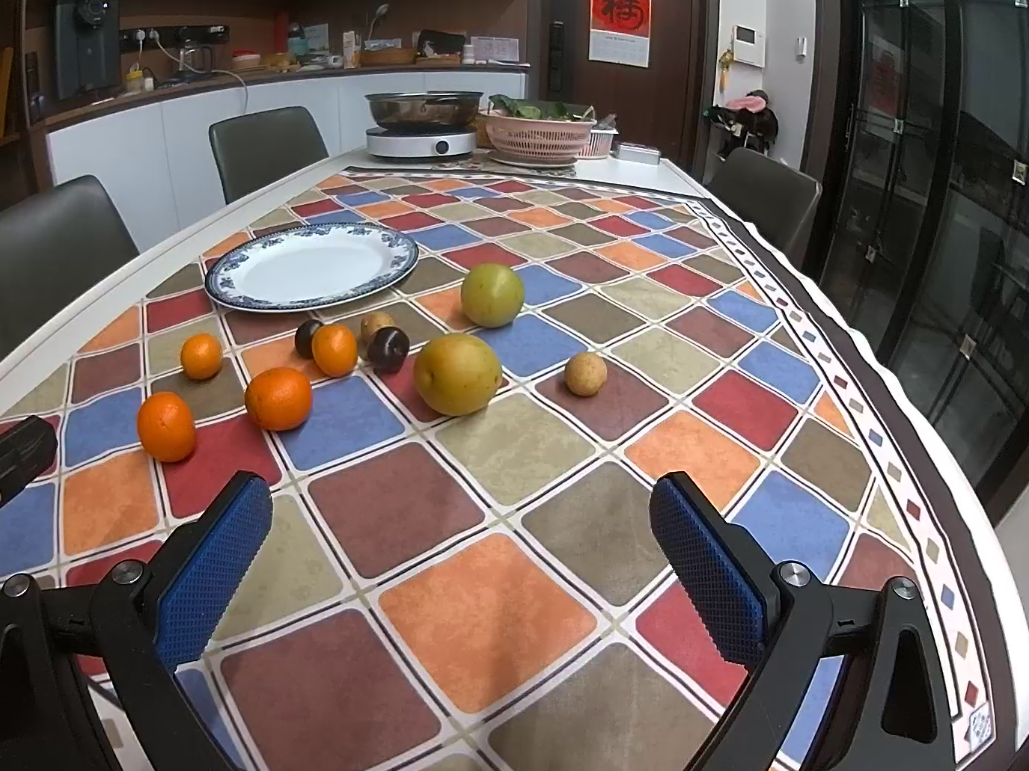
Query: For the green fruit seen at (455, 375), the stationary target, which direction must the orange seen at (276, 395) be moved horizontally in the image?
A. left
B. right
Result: B
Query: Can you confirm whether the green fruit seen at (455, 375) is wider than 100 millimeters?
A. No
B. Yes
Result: A
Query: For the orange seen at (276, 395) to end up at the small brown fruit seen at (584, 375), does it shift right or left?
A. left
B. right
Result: B
